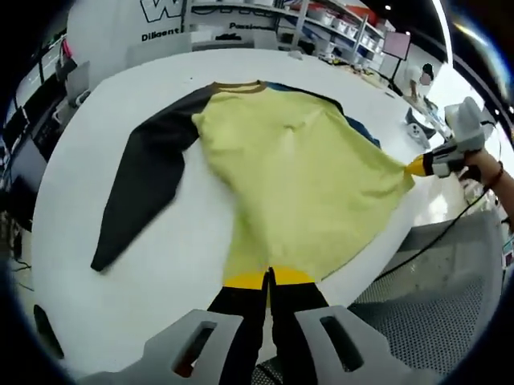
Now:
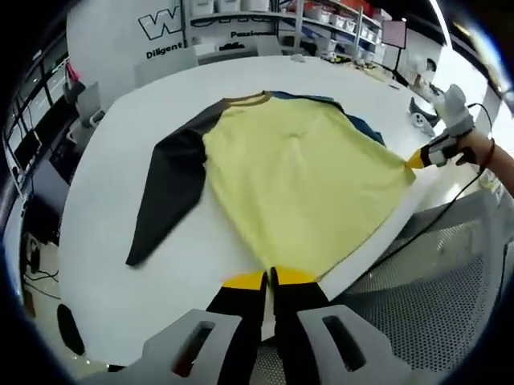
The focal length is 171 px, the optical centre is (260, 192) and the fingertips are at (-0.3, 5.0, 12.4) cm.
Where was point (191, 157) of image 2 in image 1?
[172, 142]
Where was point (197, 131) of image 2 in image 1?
[183, 112]
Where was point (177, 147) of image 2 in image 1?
[158, 131]
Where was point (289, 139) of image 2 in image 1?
[284, 131]
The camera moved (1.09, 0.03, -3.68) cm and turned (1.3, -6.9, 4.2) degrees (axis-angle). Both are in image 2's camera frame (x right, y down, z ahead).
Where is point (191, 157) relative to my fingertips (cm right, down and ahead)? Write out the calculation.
Same point in image 1: (172, 142)
Lens distortion: too large to triangulate
Depth ≈ 26.5 cm
Right of the camera ≈ -11.6 cm
Down from the camera ≈ -5.8 cm
From the fingertips = (right, down, depth) − fingertips = (-11.6, -5.8, 26.5) − (-0.3, 5.0, 12.4) = (-11.3, -10.8, 14.1) cm
Would closing now pinch that exact spot? no
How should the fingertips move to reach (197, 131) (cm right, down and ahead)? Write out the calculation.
Same point in image 1: (183, 112)
Lens distortion: too large to triangulate
Depth ≈ 29.5 cm
Right of the camera ≈ -12.1 cm
Down from the camera ≈ -11.7 cm
From the fingertips = (right, down, depth) − fingertips = (-12.1, -11.7, 29.5) − (-0.3, 5.0, 12.4) = (-11.8, -16.7, 17.1) cm
Would closing now pinch that exact spot? no
